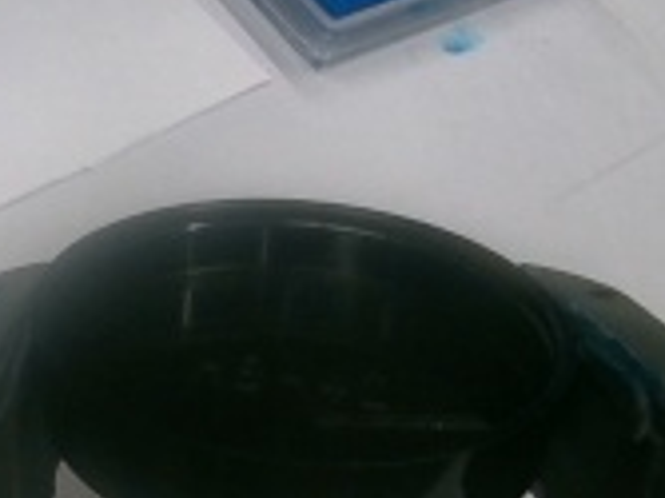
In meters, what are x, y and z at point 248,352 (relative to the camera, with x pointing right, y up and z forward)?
(-0.009, -0.011, 0.089)

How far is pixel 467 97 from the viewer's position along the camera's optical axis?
0.207 m

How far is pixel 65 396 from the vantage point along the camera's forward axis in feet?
0.255

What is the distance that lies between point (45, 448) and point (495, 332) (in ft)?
0.153

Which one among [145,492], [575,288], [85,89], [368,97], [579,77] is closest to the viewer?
[145,492]

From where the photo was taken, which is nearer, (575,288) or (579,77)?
(575,288)

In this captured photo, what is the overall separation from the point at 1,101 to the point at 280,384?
110 mm

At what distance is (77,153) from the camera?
16.7cm

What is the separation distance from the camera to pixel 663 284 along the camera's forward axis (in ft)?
0.626

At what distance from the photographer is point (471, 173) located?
194 mm

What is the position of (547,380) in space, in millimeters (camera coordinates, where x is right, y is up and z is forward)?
(20, -13, 85)

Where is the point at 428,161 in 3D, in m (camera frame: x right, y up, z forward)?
(0.020, 0.019, 0.192)

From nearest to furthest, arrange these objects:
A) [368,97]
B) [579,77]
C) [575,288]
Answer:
[575,288], [368,97], [579,77]

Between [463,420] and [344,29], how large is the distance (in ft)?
0.402

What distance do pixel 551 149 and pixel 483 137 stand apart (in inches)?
0.63

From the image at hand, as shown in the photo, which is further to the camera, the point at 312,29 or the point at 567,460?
the point at 312,29

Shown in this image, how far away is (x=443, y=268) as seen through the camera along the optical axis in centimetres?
9.4

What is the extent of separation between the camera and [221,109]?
184mm

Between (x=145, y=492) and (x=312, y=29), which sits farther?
(x=312, y=29)

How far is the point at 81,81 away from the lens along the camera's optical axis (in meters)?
0.177

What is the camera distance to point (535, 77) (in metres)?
0.218

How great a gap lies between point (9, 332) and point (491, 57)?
16.4cm
